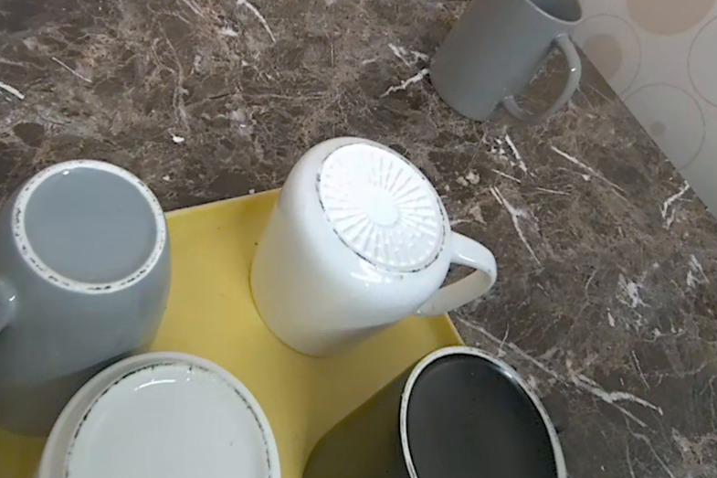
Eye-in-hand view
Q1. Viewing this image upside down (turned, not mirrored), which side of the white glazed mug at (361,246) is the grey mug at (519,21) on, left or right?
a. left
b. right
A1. a.

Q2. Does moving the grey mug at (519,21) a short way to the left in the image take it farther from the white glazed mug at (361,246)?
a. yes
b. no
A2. b.

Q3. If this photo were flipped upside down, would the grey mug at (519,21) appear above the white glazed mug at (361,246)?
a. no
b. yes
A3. a.

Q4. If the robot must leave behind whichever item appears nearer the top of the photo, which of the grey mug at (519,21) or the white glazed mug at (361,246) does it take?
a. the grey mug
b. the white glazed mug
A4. b.

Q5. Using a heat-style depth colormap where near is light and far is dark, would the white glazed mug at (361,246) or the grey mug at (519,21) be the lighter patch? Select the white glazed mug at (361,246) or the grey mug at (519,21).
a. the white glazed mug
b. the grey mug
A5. a.

